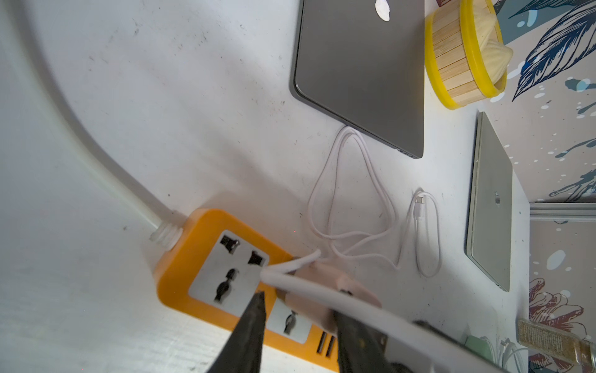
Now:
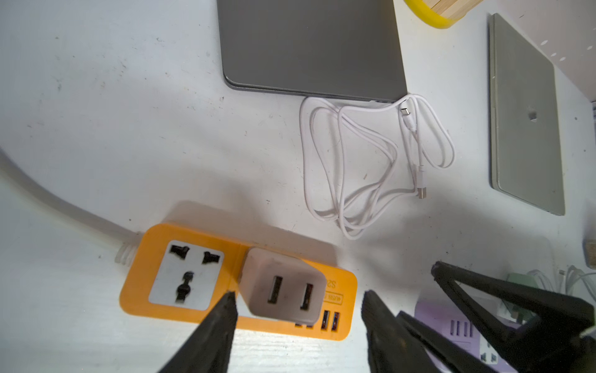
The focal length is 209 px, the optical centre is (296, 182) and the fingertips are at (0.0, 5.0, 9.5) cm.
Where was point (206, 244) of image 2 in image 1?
[256, 243]
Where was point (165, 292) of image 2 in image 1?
[207, 286]
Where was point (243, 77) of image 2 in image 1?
[309, 90]
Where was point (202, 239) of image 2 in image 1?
[253, 236]
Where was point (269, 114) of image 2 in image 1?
[317, 132]
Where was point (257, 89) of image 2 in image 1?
[315, 105]
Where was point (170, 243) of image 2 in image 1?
[223, 233]
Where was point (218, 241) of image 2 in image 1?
[267, 243]
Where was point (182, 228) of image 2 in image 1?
[238, 220]
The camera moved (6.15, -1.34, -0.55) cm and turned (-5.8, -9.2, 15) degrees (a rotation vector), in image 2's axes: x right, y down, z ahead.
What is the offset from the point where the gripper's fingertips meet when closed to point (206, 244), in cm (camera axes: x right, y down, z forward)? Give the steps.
Same point in image 1: (256, 243)
Lens distortion: small
Without the rotation = (256, 243) rotated by (5.8, 9.2, -15) degrees = (304, 224)
Parallax in x = 304 − 206 = 98 px
Pixels from centre = 304 − 296 = 8 px
Depth = (focal length × move right − pixels from centre × move ahead) ÷ parallax = (209 × 6.15 − 8 × (-0.55)) ÷ 98 = (1285.35 − (-4.4)) ÷ 98 = 1289.75 ÷ 98 = 13.2 cm
Right of the camera ≈ -5.7 cm
Down from the camera ≈ 3.7 cm
Offset = (right, down, depth) − fingertips = (-5.7, 3.7, 13.2) − (0.0, 5.0, 9.5) = (-5.7, -1.3, 3.7) cm
If I closed now, would that point be between the fingertips? no
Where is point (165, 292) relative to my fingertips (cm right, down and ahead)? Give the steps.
Same point in image 1: (207, 286)
Lens distortion: small
Without the rotation = (207, 286) rotated by (5.8, 9.2, -15) degrees = (271, 271)
Parallax in x = 271 − 165 = 106 px
Pixels from centre = 271 − 296 = -25 px
Depth = (focal length × move right − pixels from centre × move ahead) ÷ parallax = (209 × 6.15 − (-25) × (-0.55)) ÷ 106 = (1285.35 − 13.75) ÷ 106 = 1271.6 ÷ 106 = 12.0 cm
Right of the camera ≈ -7.5 cm
Down from the camera ≈ 5.9 cm
Offset = (right, down, depth) − fingertips = (-7.5, 5.9, 12.0) − (0.0, 5.0, 9.5) = (-7.5, 0.9, 2.5) cm
If I closed now, would that point be between the fingertips? no
